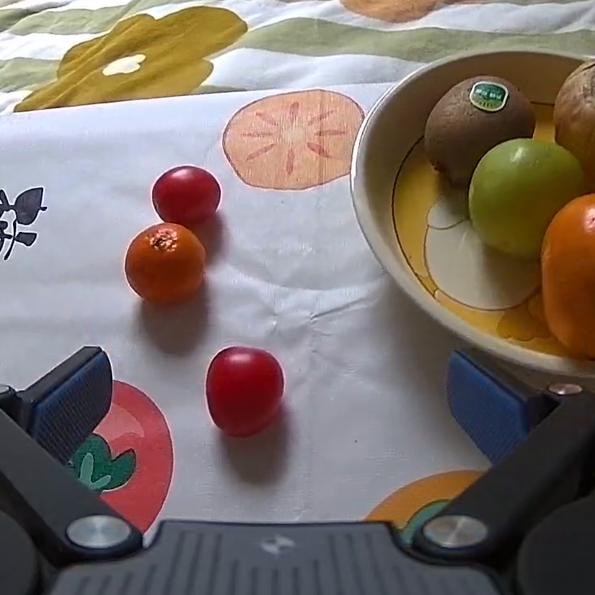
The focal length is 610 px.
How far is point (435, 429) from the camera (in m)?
0.22
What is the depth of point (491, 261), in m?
0.26
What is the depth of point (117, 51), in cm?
74.1
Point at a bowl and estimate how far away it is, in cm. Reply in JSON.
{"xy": [376, 199], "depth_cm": 27.2}
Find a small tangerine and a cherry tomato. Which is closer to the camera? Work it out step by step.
Small tangerine: at (164, 261), depth ≈ 25.9 cm
Cherry tomato: at (243, 389), depth ≈ 22.0 cm
Compare the depths: 22.0 < 25.9
Answer: cherry tomato
